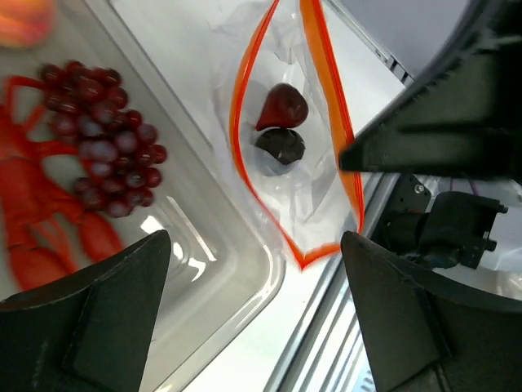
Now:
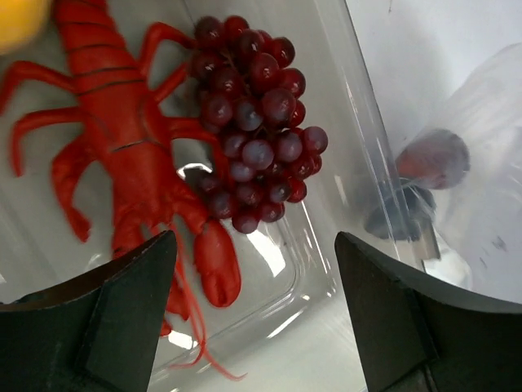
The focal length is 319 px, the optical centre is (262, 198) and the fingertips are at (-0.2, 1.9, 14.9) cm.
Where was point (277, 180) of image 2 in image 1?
[129, 169]
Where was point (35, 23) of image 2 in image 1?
out of view
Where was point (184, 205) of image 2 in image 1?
[61, 204]
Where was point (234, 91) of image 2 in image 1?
[76, 111]
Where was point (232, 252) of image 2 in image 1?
[113, 235]
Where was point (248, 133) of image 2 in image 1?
[93, 138]
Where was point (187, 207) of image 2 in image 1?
[63, 205]
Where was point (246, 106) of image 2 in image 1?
[83, 118]
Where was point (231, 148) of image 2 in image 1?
[84, 151]
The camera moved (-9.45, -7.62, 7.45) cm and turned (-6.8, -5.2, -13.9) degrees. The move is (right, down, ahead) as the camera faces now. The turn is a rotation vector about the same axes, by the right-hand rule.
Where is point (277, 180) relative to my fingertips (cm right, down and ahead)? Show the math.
Same point in image 1: (129, 169)
Lens distortion: small
Without the rotation = (129, 169) rotated by (6.8, 5.2, 13.9) degrees = (174, 104)
Shift in x = 174 − 277 = -103 px
Pixels from centre = 174 − 262 = -88 px
Depth = (focal length × move right − pixels from centre × move ahead) / shift = (319 × (-9.45) − (-88) × 7.45) / (-103) = (-3014.55 − (-655.6)) / (-103) = -2358.95 / (-103) = 22.9 cm
Right of the camera = (x − centre x) × depth / focal length = (277 − 262) × 22.9 / 319 = 1.1 cm
Down from the camera = (y − centre y) × depth / focal length = (180 − 198) × 22.9 / 319 = -1.3 cm
From the fingertips = (right, down, depth) − fingertips = (1.1, -1.3, 22.9) − (-0.2, 1.9, 14.9) = (1.3, -3.2, 8.0) cm
Between the fingers? no
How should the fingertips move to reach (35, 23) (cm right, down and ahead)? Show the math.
Same point in image 1: out of view, so can't triangulate
Depth ≈ 17.0 cm
Right of the camera ≈ -12.2 cm
Down from the camera ≈ -9.5 cm
From the fingertips = (right, down, depth) − fingertips = (-12.2, -9.5, 17.0) − (-0.2, 1.9, 14.9) = (-12.0, -11.4, 2.1) cm
Between the fingers? no
